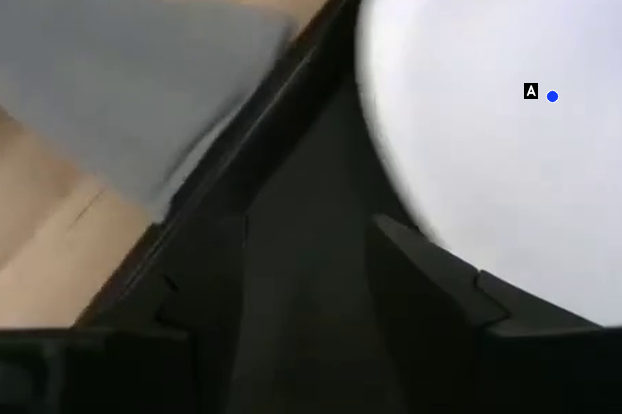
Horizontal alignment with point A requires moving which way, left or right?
right
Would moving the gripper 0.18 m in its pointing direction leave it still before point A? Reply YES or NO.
NO
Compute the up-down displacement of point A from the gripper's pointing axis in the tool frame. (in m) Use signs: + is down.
-0.017
